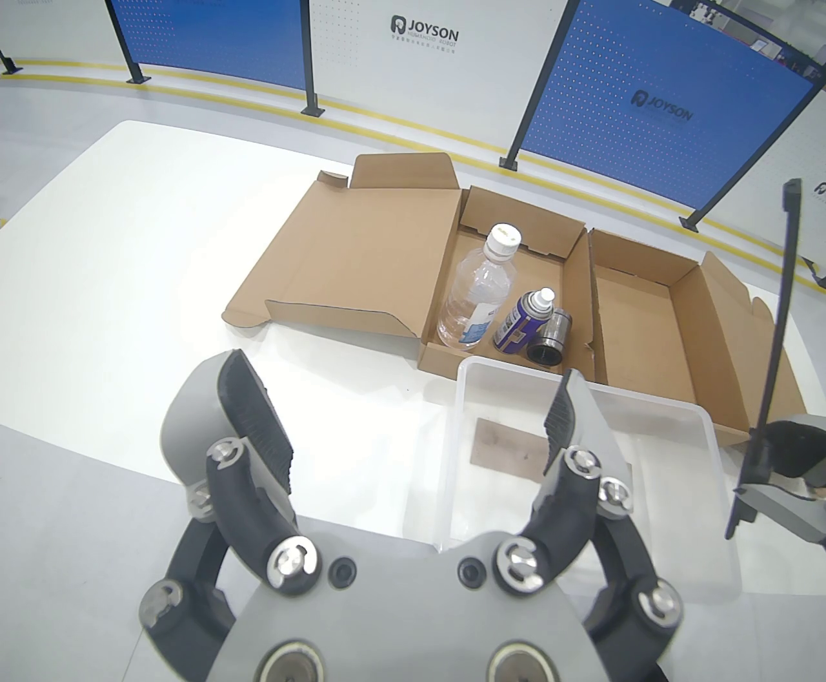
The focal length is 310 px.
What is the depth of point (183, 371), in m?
0.37
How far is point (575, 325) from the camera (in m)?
0.45
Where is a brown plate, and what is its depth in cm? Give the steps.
Position in the image: (510, 445)
Edge pixels: (503, 472), (515, 429)
Apparent size = sqrt((515 - 503)^2 + (472 - 429)^2) = 45 px
Physical size ≈ 5.6 cm
Depth = focal length * physical size / apparent size = 310 * 5.6 / 45 = 38.6 cm
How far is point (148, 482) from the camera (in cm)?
31.3
